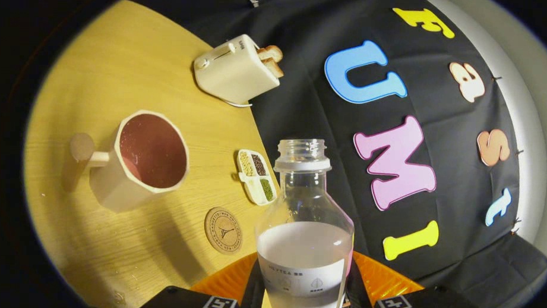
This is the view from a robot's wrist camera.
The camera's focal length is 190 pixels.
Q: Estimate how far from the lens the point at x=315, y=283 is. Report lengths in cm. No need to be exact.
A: approximately 8cm
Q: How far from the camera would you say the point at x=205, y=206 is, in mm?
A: approximately 284mm
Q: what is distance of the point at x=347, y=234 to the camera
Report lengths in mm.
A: approximately 93mm
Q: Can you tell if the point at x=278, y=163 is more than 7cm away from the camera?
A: yes
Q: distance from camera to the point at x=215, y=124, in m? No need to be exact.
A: approximately 0.45m
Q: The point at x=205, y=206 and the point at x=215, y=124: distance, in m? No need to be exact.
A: approximately 0.24m
